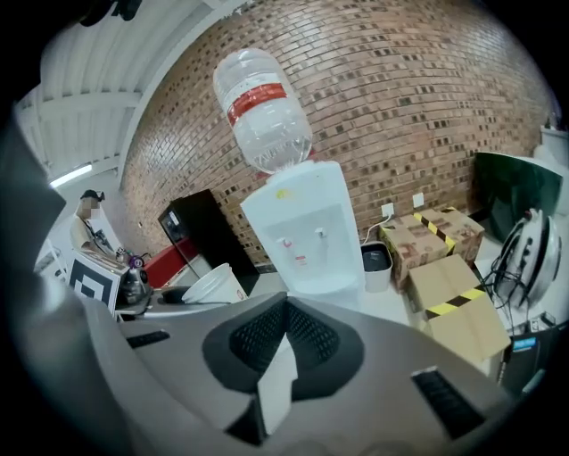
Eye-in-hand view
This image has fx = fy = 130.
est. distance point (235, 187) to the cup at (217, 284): 1.023 metres
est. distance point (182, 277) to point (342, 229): 1.375 metres
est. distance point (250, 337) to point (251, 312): 0.015 metres
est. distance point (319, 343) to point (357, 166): 0.907 metres
